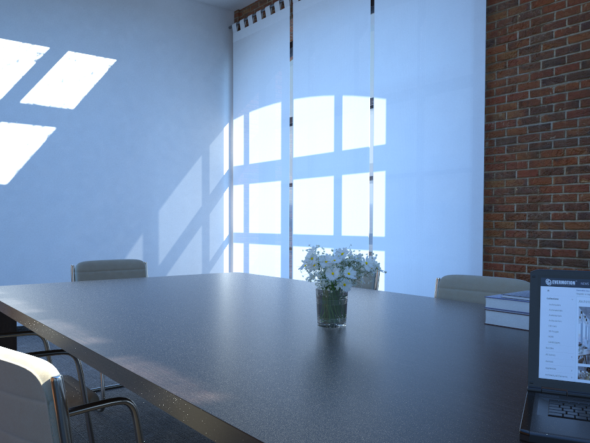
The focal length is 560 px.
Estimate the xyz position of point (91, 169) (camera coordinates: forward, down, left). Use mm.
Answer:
(6421, -584, 2309)

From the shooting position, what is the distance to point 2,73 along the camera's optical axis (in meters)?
5.87

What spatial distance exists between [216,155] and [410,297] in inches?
195

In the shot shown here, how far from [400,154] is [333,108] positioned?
1.08 m

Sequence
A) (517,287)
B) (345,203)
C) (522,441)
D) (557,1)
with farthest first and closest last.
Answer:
(345,203)
(557,1)
(517,287)
(522,441)

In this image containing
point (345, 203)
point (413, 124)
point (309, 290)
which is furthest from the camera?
point (345, 203)

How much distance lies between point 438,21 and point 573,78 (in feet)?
4.35

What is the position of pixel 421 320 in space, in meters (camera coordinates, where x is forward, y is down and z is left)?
(2.22, 0.39, -0.50)

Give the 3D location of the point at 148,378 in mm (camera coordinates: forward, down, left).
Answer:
(1369, 385, 358)

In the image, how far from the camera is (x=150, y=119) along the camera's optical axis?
6864 mm

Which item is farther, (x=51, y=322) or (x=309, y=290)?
(x=309, y=290)

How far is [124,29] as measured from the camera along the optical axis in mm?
6668

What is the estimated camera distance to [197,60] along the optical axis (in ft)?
23.8

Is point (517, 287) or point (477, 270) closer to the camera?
point (517, 287)

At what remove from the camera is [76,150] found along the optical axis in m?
6.32

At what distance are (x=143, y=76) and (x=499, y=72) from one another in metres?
4.17

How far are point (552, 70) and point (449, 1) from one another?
1.13 meters

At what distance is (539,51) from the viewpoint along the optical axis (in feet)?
13.9

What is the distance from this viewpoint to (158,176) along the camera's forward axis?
22.7 feet

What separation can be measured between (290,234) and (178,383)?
19.9ft

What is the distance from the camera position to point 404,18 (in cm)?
517

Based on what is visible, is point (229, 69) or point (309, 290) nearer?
point (309, 290)

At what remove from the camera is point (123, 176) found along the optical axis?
665cm
